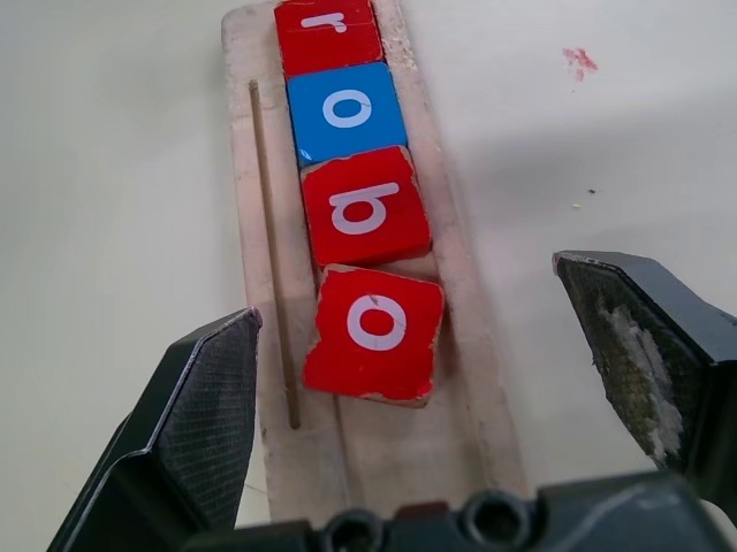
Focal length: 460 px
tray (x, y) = (263, 230)
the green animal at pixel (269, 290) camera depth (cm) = not in frame
